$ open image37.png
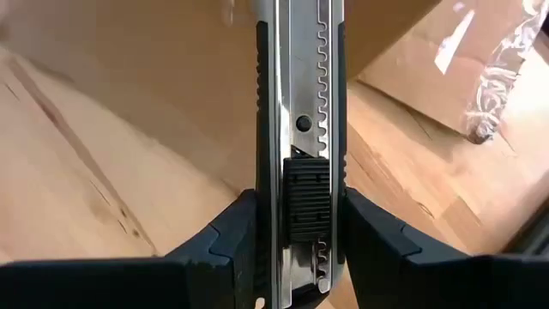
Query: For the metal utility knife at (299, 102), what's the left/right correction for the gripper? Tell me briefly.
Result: Looks like 0.002 meters left.
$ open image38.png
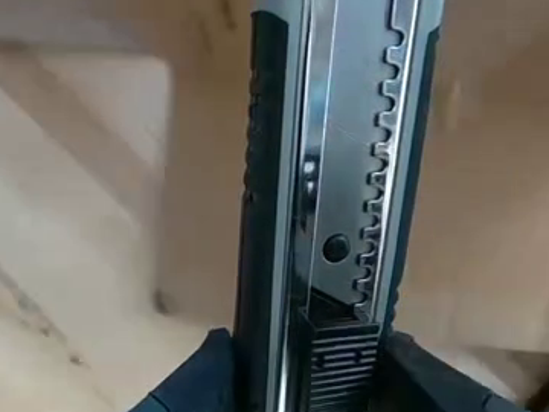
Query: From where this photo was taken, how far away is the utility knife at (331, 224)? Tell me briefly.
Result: Roughly 0.086 meters.
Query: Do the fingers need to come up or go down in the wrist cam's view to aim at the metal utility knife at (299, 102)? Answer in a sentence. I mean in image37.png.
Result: Move up in the image.
